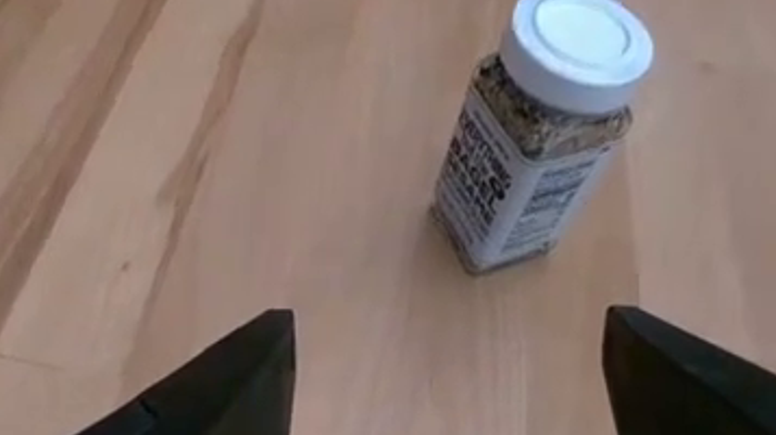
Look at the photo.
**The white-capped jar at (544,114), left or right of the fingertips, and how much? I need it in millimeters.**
Right 40 millimeters.

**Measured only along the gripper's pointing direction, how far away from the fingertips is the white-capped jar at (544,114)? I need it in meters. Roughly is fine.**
0.12 meters.

